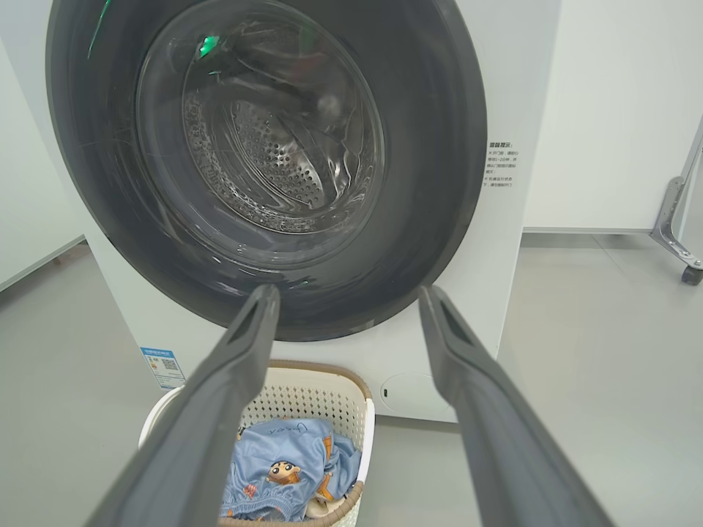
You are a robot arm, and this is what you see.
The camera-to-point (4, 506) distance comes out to 49.7 cm.
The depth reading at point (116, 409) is 64.9 cm.
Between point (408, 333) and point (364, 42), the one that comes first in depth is point (364, 42).
